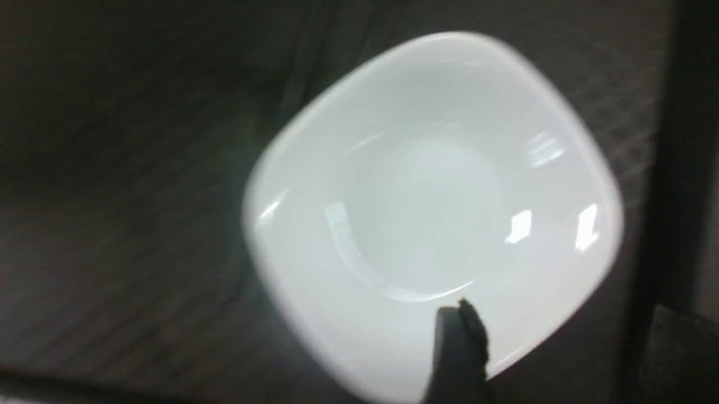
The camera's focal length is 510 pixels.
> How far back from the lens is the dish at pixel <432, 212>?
~9.2 in
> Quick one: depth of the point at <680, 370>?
~3.8 in
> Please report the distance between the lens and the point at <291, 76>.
~9.9 in
